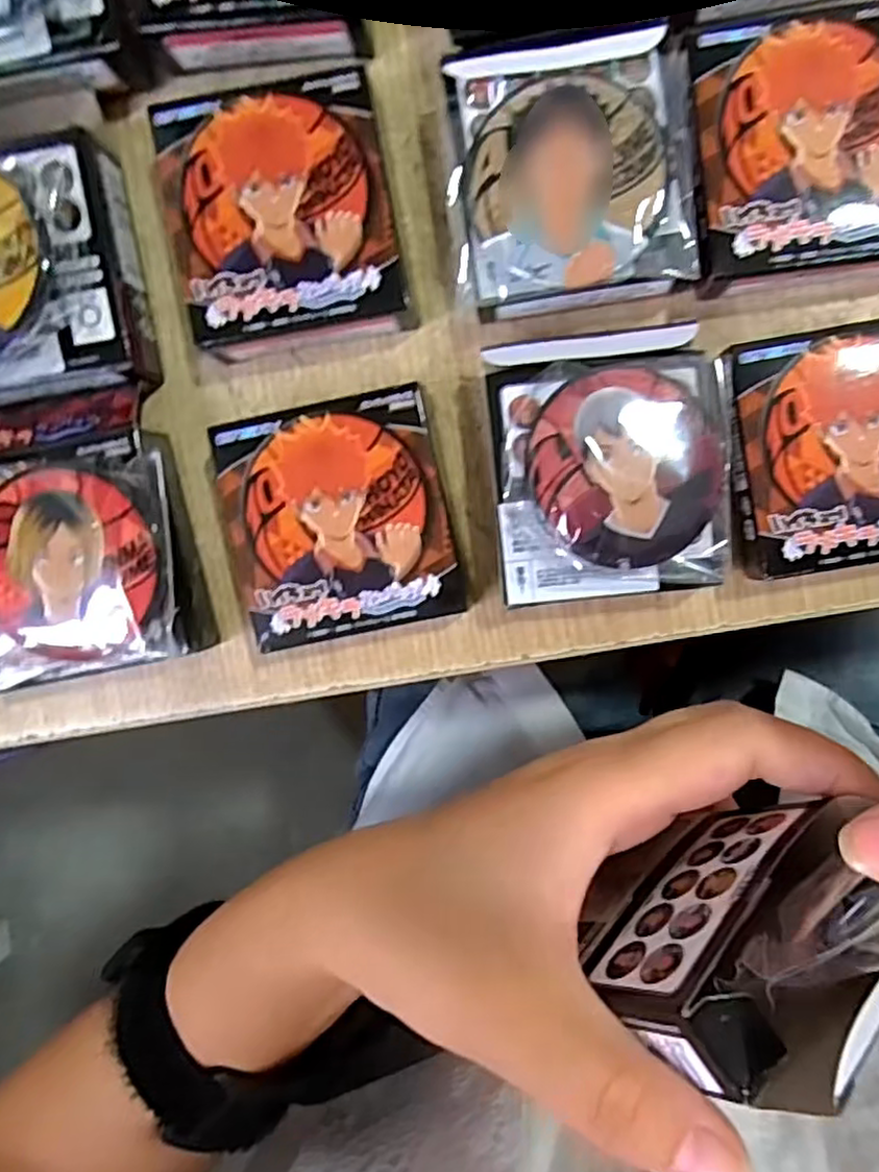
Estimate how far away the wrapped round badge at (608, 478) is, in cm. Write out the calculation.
Endpoints: (603, 358), (603, 597)
Real span: about 6.7 cm
Apparent span = 597 - 358 = 239 px
Focal length: about 710 px
Distance from the camera = focal length * real span / apparent span = 710 * 6.7 / 239 = 19.9 cm
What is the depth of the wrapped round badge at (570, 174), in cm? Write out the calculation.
Endpoints: (565, 44), (592, 302)
Real span: about 7.3 cm
Apparent span = sqrt((592 - 565)^2 + (302 - 44)^2) = 259 px
Distance from the camera = focal length * real span / apparent span = 710 * 7.3 / 259 = 20.0 cm
